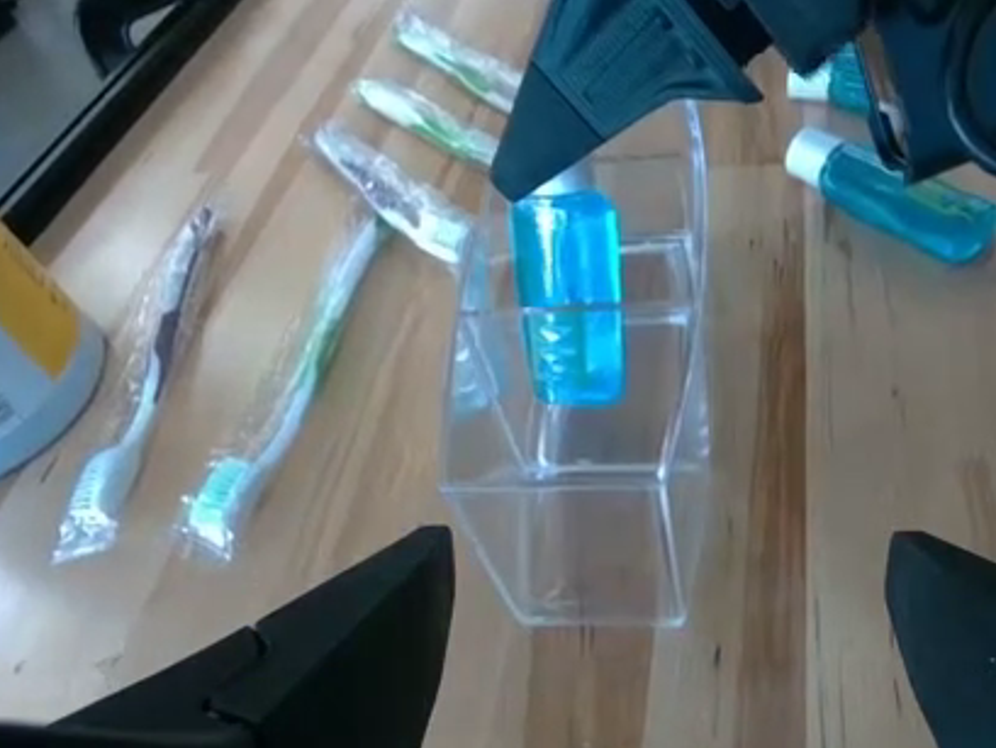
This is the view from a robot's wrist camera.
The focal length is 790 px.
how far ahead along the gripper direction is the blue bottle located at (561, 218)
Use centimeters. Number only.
15.2
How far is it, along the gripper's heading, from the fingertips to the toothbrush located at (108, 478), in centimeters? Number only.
18.4
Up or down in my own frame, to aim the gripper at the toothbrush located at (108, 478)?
down
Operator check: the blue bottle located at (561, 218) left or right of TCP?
left
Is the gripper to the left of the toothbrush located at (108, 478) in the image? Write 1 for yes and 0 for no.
0
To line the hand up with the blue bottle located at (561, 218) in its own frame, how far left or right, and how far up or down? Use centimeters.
left 2.2, then up 3.7
